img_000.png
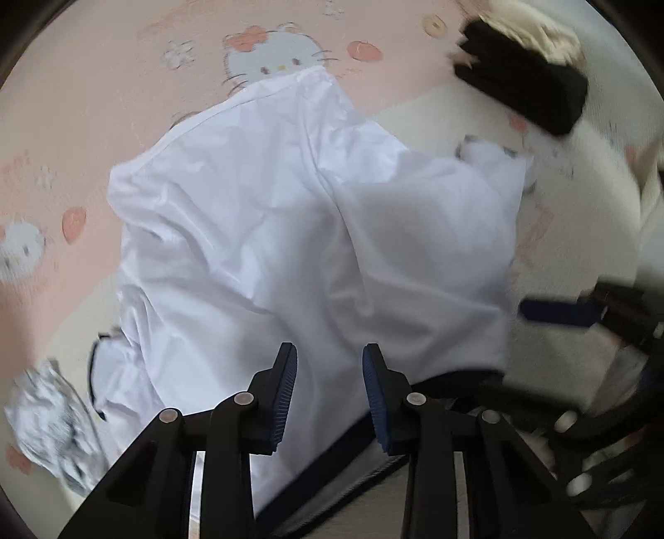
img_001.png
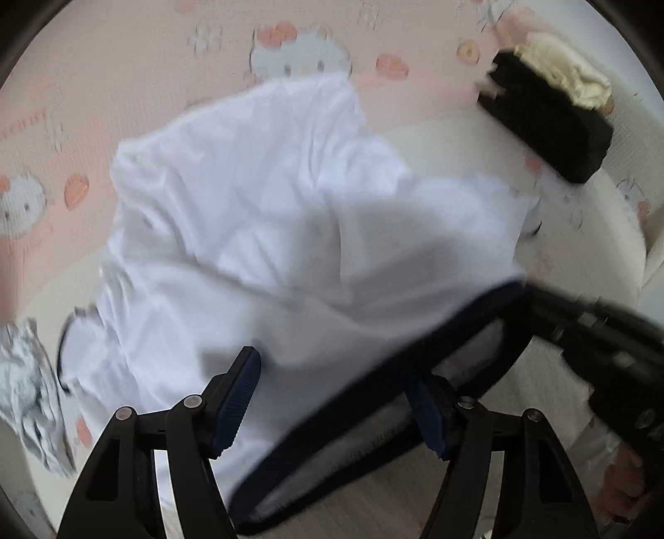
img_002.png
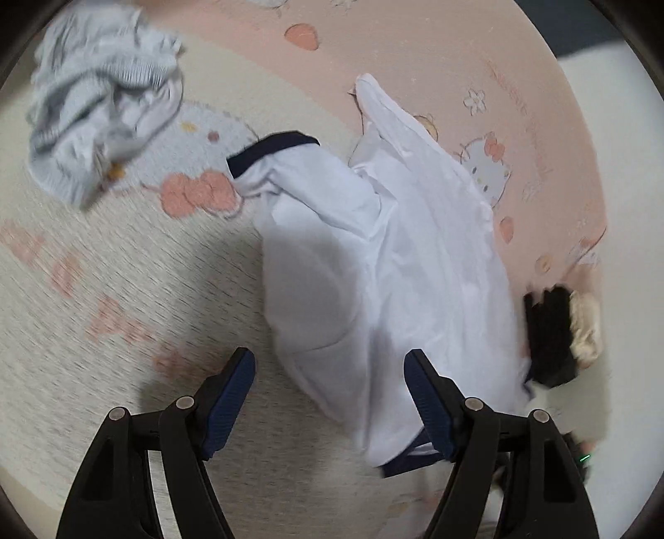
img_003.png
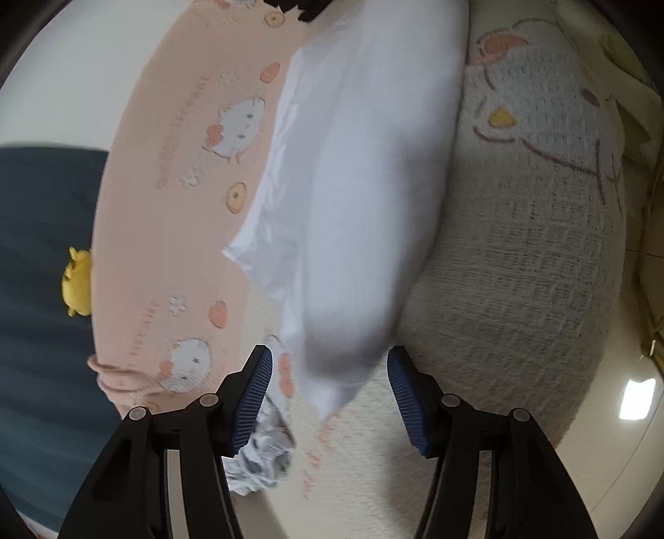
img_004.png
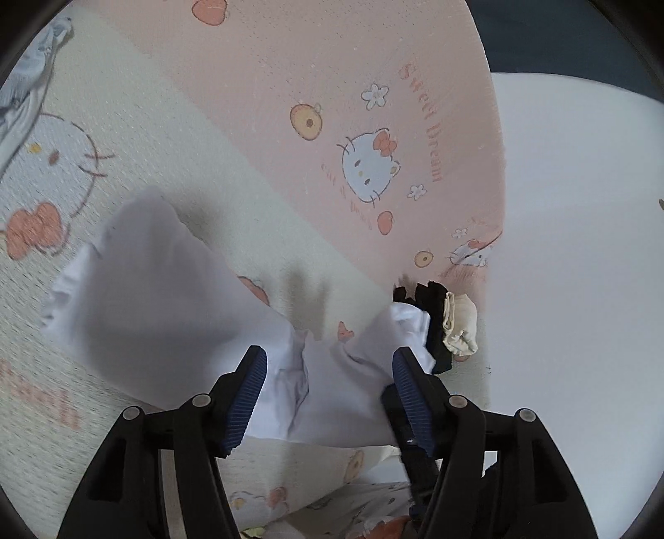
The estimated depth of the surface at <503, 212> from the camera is 67 centimetres.
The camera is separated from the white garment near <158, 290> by 14 centimetres.
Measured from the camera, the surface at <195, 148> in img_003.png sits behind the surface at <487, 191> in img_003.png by 38 centimetres.
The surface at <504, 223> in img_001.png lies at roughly 17 centimetres from the camera.
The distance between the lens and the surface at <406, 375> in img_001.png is 9 centimetres.
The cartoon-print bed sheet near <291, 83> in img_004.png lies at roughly 31 centimetres from the camera.
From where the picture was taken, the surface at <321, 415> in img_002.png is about 12 centimetres away.
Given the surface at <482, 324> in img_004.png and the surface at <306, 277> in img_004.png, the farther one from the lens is the surface at <482, 324> in img_004.png.
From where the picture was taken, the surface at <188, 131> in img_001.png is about 26 centimetres away.
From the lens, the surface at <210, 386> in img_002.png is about 7 centimetres away.
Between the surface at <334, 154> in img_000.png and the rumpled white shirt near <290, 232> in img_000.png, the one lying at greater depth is the surface at <334, 154> in img_000.png.
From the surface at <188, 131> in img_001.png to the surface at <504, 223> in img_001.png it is 38 centimetres.
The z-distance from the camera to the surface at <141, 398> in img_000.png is 14 centimetres.
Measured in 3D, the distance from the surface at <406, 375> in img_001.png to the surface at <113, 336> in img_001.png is 19 centimetres.
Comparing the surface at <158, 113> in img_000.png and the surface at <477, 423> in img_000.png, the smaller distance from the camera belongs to the surface at <477, 423> in img_000.png.
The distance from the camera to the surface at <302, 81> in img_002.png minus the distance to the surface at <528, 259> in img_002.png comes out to -36 centimetres.
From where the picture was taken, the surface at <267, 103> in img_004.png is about 29 centimetres away.
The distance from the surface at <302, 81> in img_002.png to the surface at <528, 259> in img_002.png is 72 centimetres.
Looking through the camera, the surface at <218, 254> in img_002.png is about 11 centimetres away.
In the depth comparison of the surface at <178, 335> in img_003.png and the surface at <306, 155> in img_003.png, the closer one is the surface at <306, 155> in img_003.png.
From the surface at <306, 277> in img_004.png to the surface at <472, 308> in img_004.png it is 47 centimetres.
